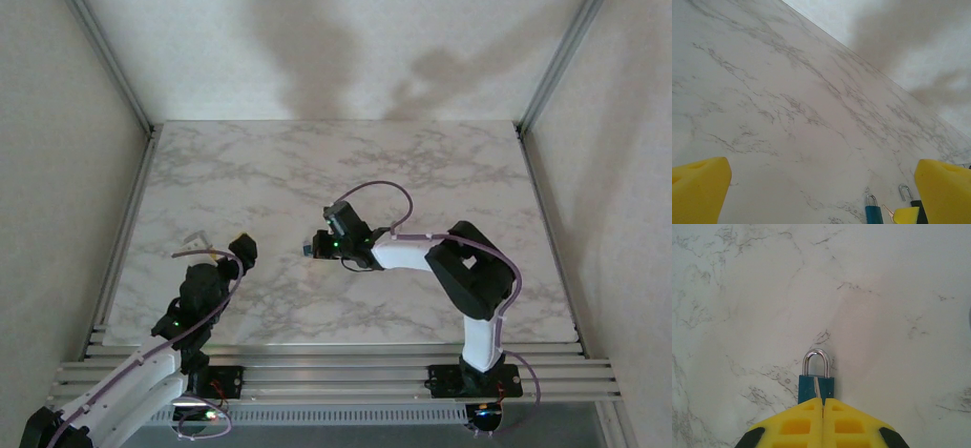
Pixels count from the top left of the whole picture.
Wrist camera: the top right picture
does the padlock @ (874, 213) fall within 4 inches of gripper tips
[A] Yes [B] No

B

